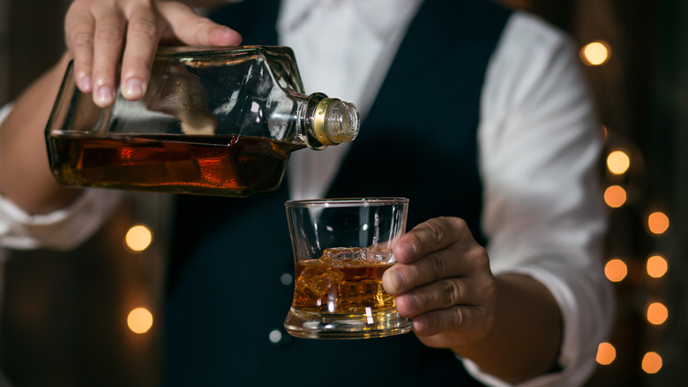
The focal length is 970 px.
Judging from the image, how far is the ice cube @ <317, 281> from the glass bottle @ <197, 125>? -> 5.6 inches
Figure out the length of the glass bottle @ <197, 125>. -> 8.5 inches
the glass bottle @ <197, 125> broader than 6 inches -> nope
